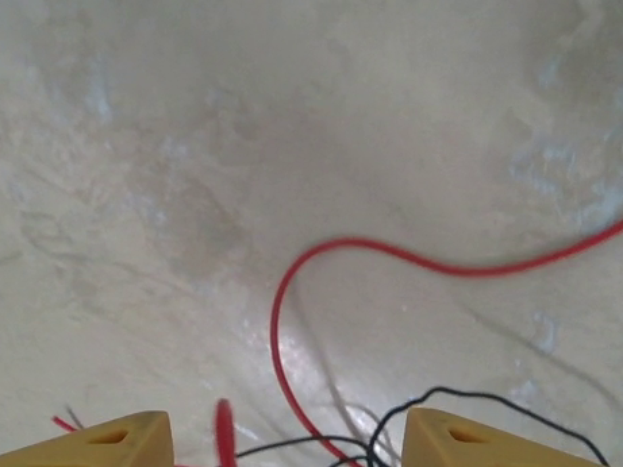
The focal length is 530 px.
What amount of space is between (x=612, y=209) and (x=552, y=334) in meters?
0.046

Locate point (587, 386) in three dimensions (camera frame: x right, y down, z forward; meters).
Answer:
(0.094, 0.052, 0.184)

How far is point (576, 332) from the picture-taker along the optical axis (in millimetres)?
185

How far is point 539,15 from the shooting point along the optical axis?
0.602 ft

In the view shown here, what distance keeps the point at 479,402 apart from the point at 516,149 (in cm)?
9.3

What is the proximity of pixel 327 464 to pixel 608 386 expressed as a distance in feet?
0.366

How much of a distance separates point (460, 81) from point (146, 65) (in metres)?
0.143

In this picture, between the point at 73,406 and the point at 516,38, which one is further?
the point at 73,406

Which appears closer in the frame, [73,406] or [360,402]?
[360,402]

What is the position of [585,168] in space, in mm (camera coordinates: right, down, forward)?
(91, -22, 181)

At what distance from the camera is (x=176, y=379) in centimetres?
25.0

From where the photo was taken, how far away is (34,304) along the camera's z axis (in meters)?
0.285

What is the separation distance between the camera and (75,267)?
0.891 feet

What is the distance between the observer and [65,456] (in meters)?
0.071

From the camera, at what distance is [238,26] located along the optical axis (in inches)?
8.94

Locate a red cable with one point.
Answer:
(396, 253)

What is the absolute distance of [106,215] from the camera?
0.261 m
